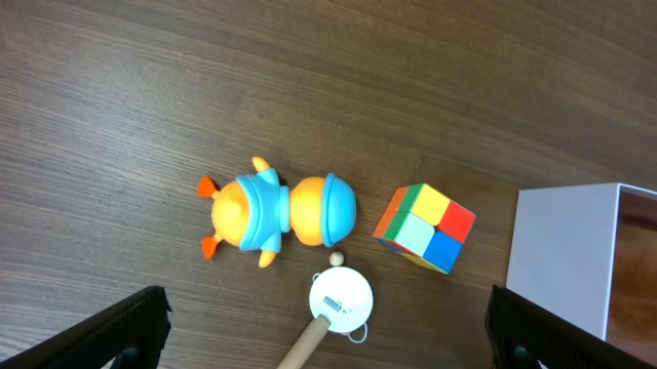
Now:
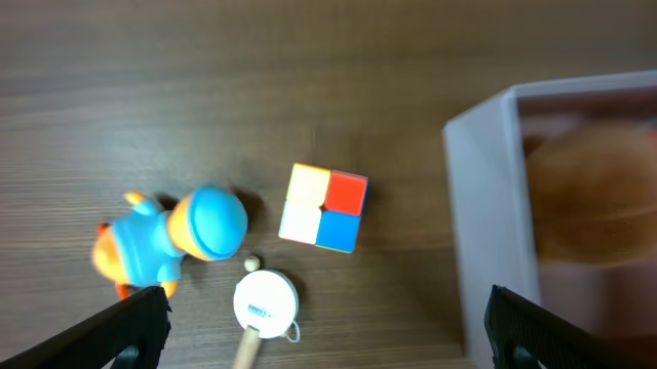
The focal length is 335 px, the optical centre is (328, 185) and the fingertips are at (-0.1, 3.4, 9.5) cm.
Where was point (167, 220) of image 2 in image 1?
[290, 195]
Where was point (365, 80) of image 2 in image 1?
[470, 131]
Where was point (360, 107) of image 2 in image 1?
[459, 151]
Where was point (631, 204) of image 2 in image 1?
out of view
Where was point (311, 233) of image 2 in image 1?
[422, 246]
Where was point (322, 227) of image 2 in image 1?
[431, 244]
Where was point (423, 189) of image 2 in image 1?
[489, 237]
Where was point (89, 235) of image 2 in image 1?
[188, 183]
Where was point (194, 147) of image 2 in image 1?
[314, 136]
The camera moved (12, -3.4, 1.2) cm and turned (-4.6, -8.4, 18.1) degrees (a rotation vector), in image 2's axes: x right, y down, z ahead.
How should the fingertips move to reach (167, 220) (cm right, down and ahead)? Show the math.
Same point in image 1: (290, 195)
Lens distortion: small
Corrected for the turn = (290, 195) rotated by (4.6, 8.4, -18.1) degrees = (339, 172)
Shift in x = 339 - 167 = 172 px
Pixels from centre = 339 - 328 = 11 px
Depth = (focal length × move right - pixels from centre × move ahead) / shift = (335 × 12 - 11 × 1.2) / 172 = (4020 - 13.2) / 172 = 4006.8 / 172 = 23.3 cm
Right of the camera = (x - centre x) × depth / focal length = (167 - 328) × 23.3 / 335 = -11.2 cm
Down from the camera = (y - centre y) × depth / focal length = (220 - 185) × 23.3 / 335 = 2.4 cm
Offset = (right, down, depth) - fingertips = (-11.2, 2.4, 23.3) - (-0.1, 3.4, 9.5) = (-11.1, -1.0, 13.8) cm
Would the fingertips close on that exact spot? no
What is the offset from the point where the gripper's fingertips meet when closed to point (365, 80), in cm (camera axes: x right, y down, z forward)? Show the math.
Same point in image 1: (470, 131)
Lens distortion: small
Corrected for the turn = (470, 131) rotated by (4.6, 8.4, -18.1) degrees = (504, 44)
Shift in x = 504 - 365 = 139 px
Pixels from centre = 504 - 328 = 176 px
Depth = (focal length × move right - pixels from centre × move ahead) / shift = (335 × 12 - 176 × 1.2) / 139 = (4020 - 211.2) / 139 = 3808.8 / 139 = 27.4 cm
Right of the camera = (x - centre x) × depth / focal length = (365 - 328) × 27.4 / 335 = 3.0 cm
Down from the camera = (y - centre y) × depth / focal length = (80 - 185) × 27.4 / 335 = -8.6 cm
Offset = (right, down, depth) - fingertips = (3.0, -8.6, 27.4) - (-0.1, 3.4, 9.5) = (3.1, -12.0, 17.9) cm
Would the fingertips close on that exact spot? no
